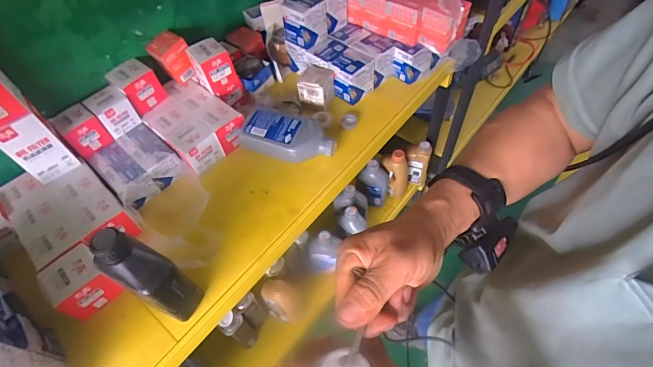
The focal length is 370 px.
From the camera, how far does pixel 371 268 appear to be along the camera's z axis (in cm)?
28.2

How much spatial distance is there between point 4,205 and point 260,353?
756mm

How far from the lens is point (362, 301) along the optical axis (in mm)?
271

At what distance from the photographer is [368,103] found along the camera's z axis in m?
0.920

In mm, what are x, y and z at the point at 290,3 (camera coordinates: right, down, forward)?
(-87, -439, 889)

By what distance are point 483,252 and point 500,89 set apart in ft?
5.135

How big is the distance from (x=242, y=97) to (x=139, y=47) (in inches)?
10.13

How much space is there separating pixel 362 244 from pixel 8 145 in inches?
28.13

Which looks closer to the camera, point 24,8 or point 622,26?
point 622,26

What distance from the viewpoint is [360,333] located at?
0.280m

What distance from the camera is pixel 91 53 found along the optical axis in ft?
2.588

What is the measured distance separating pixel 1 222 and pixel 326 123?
68.8 centimetres

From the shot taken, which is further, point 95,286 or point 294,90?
point 294,90

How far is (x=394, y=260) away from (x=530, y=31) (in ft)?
6.640

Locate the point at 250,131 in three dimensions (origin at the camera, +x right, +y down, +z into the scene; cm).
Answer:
(-17.1, -11.7, 82.4)

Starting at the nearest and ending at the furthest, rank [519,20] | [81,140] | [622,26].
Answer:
[622,26], [81,140], [519,20]

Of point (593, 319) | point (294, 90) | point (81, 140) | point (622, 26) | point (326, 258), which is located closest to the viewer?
point (593, 319)

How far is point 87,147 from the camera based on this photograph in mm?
783

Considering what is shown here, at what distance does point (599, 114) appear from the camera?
1.066 ft

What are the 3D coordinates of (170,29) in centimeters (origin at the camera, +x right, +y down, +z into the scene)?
(-37.8, -37.5, 88.7)

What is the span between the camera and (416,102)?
95.7 centimetres

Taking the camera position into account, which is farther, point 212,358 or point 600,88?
point 212,358

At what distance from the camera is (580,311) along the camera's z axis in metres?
0.263
